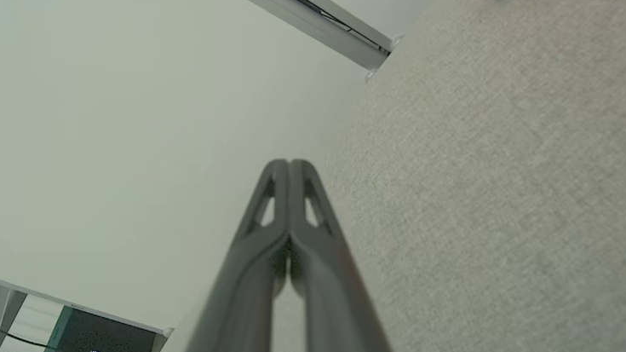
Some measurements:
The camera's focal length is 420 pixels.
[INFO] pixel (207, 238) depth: 38.7 inches
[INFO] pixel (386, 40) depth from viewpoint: 26.8 inches
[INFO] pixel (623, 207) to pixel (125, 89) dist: 29.2 inches
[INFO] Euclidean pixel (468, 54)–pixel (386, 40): 17.0 inches
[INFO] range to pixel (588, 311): 6.1 inches
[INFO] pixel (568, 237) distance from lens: 6.7 inches
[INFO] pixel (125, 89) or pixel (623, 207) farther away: Pixel (125, 89)
